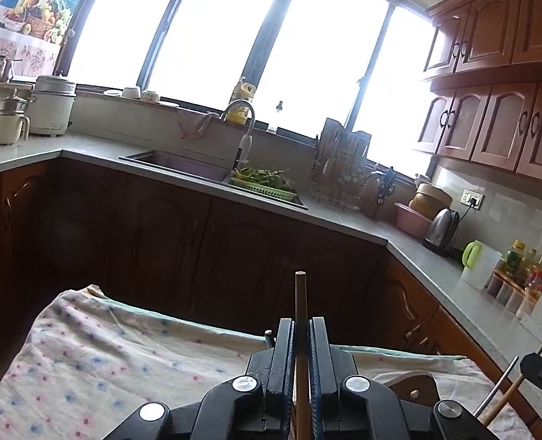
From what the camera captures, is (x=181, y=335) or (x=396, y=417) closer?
(x=396, y=417)

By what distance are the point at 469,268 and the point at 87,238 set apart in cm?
154.7

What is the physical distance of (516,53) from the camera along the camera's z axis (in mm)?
742

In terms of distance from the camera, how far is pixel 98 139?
4.639ft

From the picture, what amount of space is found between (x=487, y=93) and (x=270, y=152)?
1156 mm

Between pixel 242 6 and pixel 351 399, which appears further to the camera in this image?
pixel 242 6

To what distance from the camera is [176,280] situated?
3.963 ft

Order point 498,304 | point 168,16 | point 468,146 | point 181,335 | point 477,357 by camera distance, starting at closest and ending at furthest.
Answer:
point 181,335 < point 477,357 < point 498,304 < point 468,146 < point 168,16

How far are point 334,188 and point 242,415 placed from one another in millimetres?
1493

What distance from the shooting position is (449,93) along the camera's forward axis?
137.3 cm

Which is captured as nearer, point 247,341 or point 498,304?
point 247,341

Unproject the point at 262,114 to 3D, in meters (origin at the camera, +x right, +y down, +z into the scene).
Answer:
(-0.057, -0.608, 1.672)

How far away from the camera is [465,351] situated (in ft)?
1.901

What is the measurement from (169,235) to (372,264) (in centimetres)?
83.5

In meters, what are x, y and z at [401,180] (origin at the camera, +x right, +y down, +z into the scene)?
(0.848, -0.274, 1.848)

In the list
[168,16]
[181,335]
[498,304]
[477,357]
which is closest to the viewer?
[181,335]

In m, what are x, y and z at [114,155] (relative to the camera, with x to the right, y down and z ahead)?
(-0.675, -0.290, 1.158)

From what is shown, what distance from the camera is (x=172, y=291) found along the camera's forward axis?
1.223 metres

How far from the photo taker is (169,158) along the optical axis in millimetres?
1485

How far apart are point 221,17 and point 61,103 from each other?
1075 mm

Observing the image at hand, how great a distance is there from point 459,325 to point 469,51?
4.212 feet

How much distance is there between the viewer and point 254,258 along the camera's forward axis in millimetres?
1188

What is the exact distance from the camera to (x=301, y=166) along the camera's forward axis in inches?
63.12
